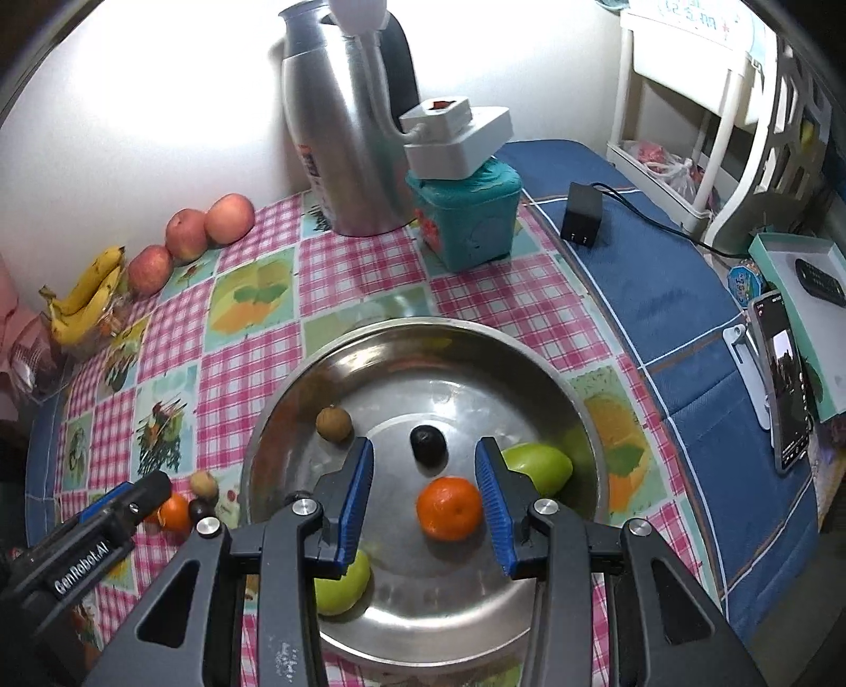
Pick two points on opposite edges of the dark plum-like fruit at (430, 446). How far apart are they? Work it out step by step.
Real span ~ 2.2 cm
Edges: (412, 451), (446, 443)
Apparent span = sqrt((446 - 412)**2 + (451 - 443)**2) = 35 px
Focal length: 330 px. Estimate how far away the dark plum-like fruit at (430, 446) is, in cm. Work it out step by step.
Distance = focal length * real span / apparent span = 330 * 2.2 / 35 = 20.7 cm
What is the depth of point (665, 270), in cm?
26.2
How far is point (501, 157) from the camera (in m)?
0.390
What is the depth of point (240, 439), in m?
0.238
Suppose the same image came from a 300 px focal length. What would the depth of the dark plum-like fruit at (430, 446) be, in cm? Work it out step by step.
Distance = focal length * real span / apparent span = 300 * 2.2 / 35 = 18.9 cm
